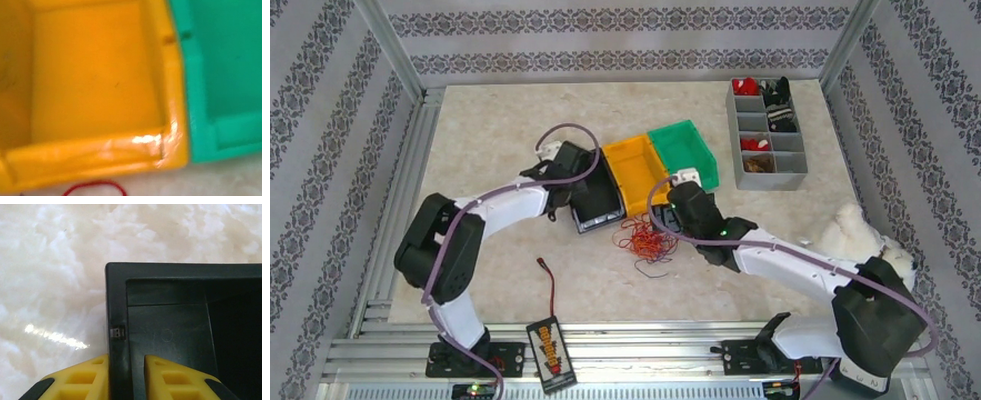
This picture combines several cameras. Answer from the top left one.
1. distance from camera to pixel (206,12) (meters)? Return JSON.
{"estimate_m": 0.265}
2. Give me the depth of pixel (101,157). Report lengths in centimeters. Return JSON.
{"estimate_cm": 16.9}
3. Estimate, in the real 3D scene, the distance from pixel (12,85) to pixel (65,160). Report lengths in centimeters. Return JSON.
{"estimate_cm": 7.7}
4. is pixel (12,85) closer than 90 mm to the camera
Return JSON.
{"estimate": false}
